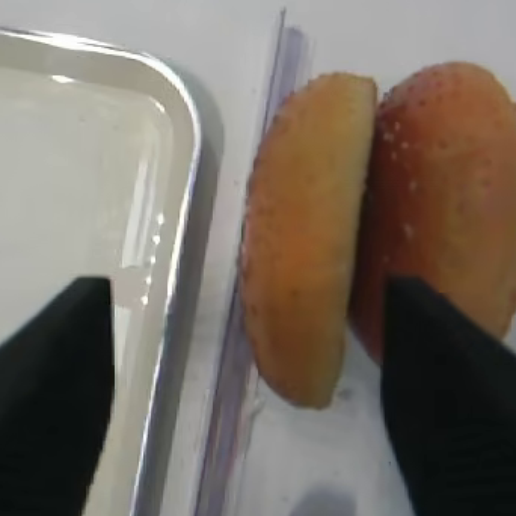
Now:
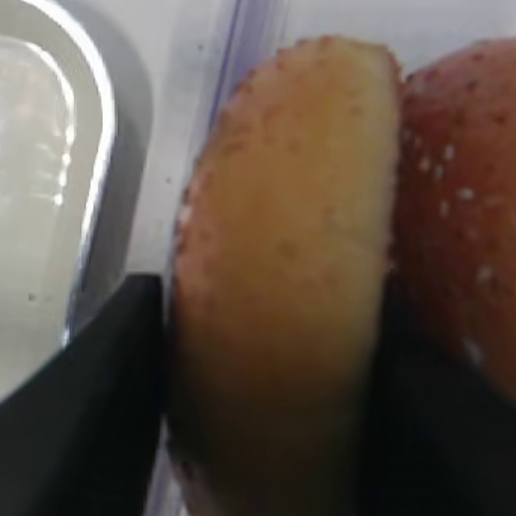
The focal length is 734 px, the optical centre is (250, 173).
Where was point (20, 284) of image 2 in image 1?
[142, 255]
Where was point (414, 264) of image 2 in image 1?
[379, 184]
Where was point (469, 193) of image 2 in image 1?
[406, 145]
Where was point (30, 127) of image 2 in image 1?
[146, 150]
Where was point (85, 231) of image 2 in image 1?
[184, 213]
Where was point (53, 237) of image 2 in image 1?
[162, 222]
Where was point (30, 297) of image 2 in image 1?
[149, 264]
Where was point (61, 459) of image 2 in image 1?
on the gripper
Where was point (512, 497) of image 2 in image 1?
on the gripper
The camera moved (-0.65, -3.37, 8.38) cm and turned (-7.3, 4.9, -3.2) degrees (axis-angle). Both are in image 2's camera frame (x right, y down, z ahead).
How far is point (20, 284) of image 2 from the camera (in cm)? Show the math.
Match in image 1: (142, 255)
Lens distortion: small
Without the rotation = (142, 255) rotated by (7.3, -4.9, 3.2) degrees = (76, 154)
Shift in y = 154 - 284 = -130 px
Pixels from centre = 154 - 173 = -19 px
Depth = (focal length * move down - pixels from centre * move ahead) / shift = (734 * (-3.37) - (-19) * 8.38) / (-130) = (-2473.58 - (-159.22)) / (-130) = -2314.36 / (-130) = 17.8 cm
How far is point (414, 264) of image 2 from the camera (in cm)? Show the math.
Match in image 1: (379, 184)
Lens distortion: small
Without the rotation = (379, 184) rotated by (7.3, -4.9, 3.2) degrees = (317, 96)
Shift in y = 96 - 264 = -168 px
Pixels from centre = 96 - 173 = -77 px
Depth = (focal length * move down - pixels from centre * move ahead) / shift = (734 * (-3.37) - (-77) * 8.38) / (-168) = (-2473.58 - (-645.26)) / (-168) = -1828.32 / (-168) = 10.9 cm
